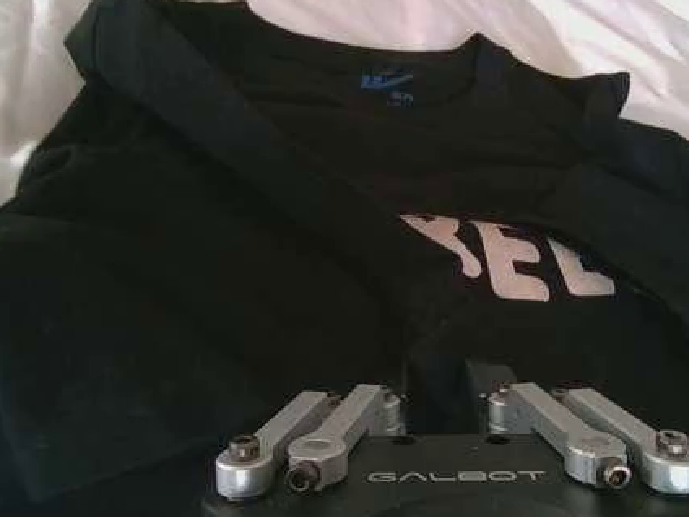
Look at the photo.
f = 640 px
What's the camera's distance to the spot at pixel (641, 213)? [cm] roughly 33.7 centimeters
What's the camera's distance to the spot at pixel (491, 30)? [cm] roughly 49.9 centimeters
What's the camera's distance to the spot at pixel (220, 311)? [cm] roughly 24.3 centimeters
What's the camera's distance to the spot at pixel (563, 283)? [cm] roughly 30.4 centimeters
What's the camera's distance to the spot at pixel (686, 72)? [cm] roughly 52.8 centimeters
